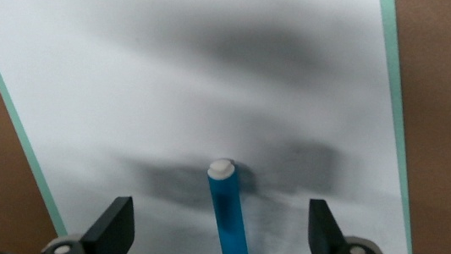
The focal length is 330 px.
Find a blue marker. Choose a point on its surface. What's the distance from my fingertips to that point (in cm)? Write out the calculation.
Where the fingertips would meet: pixel (224, 209), depth ≈ 16.4 cm
Blue marker: pixel (223, 188), depth ≈ 17.7 cm
Ahead = object depth - fingertip depth = 17.7 - 16.4 = 1.3 cm
Right of the fingertips ≈ -0.1 cm
Down from the fingertips ≈ -0.7 cm
Distance = √(ahead² + right² + down²) = √(1.3² + (-0.1)² + (-0.7)²) = 1.5 cm
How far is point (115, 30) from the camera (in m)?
0.174
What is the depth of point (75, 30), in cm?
17.6
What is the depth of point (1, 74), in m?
0.187
